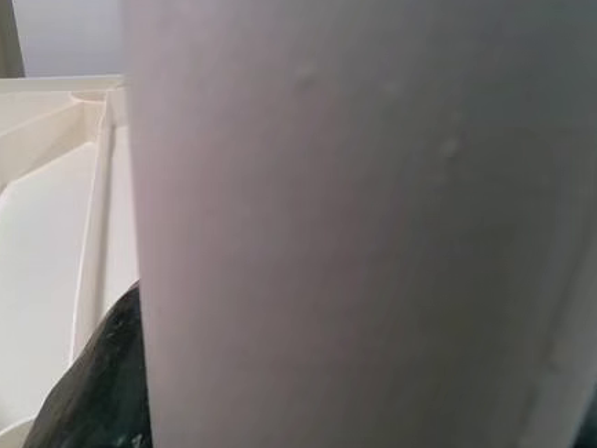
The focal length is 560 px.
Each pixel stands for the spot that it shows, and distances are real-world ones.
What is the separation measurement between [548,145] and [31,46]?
568 mm

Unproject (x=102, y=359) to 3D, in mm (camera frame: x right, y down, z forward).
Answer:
(-23, 16, 63)

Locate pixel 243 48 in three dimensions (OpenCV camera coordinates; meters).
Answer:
(-0.004, -0.014, 0.043)

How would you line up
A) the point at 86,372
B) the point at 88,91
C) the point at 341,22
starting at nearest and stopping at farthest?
the point at 341,22 → the point at 86,372 → the point at 88,91

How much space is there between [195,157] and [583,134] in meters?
0.03

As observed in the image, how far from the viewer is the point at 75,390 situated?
2.37 inches

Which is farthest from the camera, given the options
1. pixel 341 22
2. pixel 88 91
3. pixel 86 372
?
pixel 88 91

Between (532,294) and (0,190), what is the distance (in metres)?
0.32

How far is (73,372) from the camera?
0.211 feet

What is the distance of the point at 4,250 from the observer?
25.4 centimetres

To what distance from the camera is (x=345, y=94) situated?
0.04m

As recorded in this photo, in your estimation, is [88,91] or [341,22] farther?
[88,91]

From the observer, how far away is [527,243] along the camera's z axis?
0.163 ft

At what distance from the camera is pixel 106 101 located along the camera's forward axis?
40.5cm

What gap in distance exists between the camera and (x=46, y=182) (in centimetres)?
32.4

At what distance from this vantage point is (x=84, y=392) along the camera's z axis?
0.195ft

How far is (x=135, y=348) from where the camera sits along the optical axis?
65mm

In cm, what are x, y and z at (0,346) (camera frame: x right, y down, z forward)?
(-10.8, 4.5, 19.3)

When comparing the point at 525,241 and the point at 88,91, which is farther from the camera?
the point at 88,91

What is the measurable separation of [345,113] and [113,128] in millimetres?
378

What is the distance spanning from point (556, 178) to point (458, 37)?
0.01 meters
